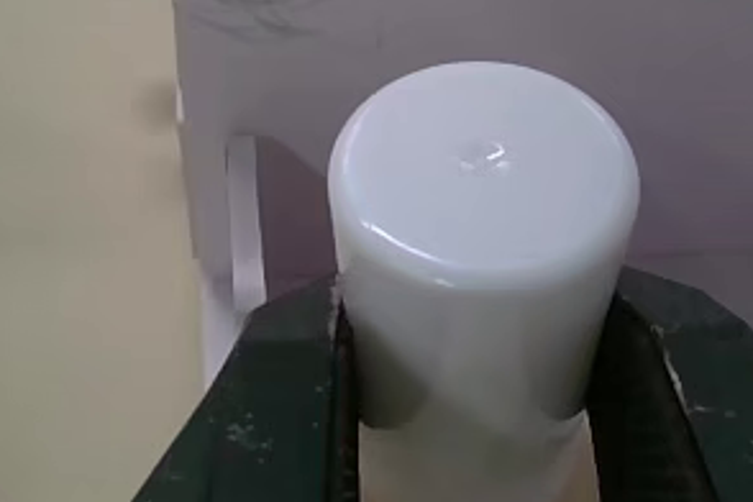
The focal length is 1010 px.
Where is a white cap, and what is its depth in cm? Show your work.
Position in the image: (480, 231)
Opposite edges: (344, 304), (608, 304)
Size in pixels = 608 - 344 = 264 px
Physical size ~ 2.2 cm
Distance = focal length * physical size / size in pixels = 1010 * 2.2 / 264 = 8.4 cm
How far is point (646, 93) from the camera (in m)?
0.180
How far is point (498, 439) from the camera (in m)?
0.090
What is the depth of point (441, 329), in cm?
7.9
